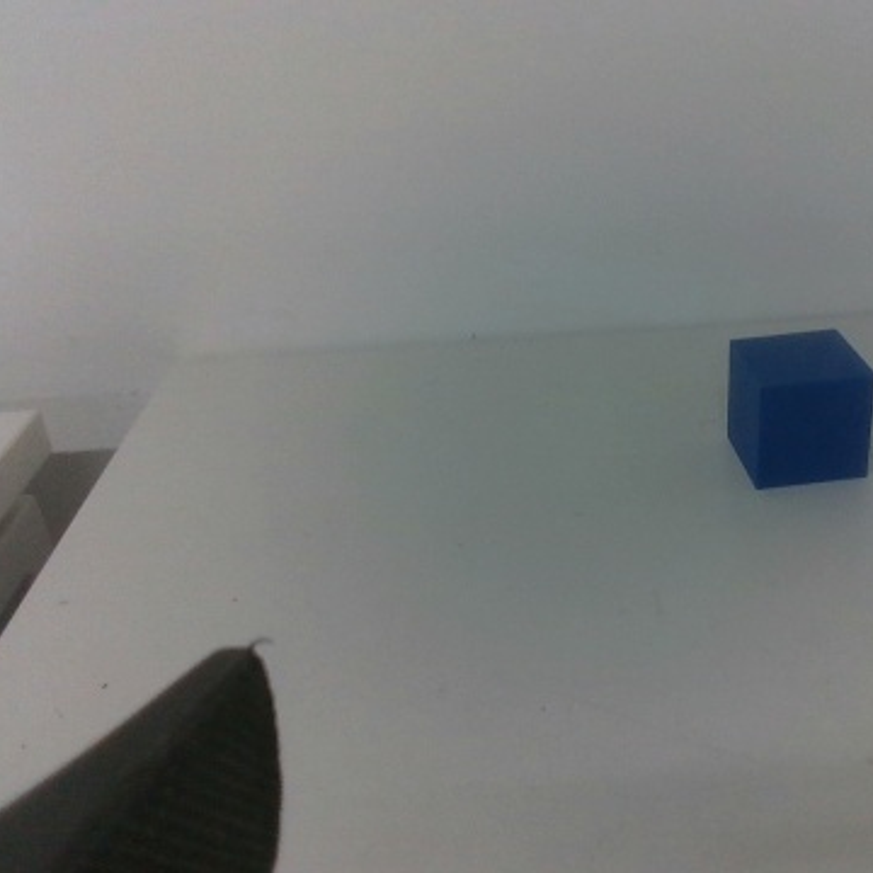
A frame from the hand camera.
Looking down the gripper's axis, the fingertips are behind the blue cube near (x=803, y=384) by 12.9 inches.
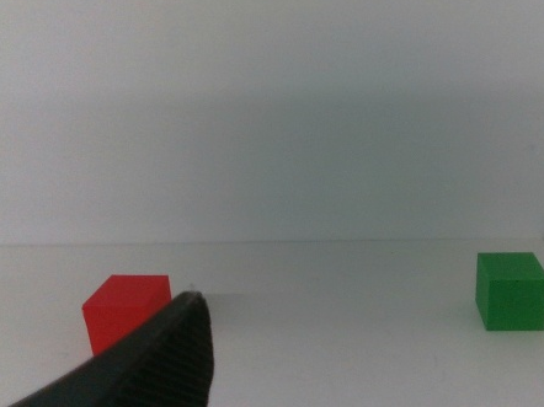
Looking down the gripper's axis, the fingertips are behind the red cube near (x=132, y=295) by 11.2 inches.
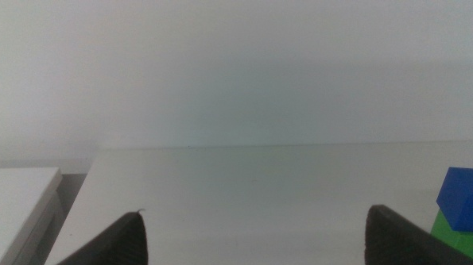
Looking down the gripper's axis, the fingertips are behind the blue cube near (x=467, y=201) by 8.7 inches.
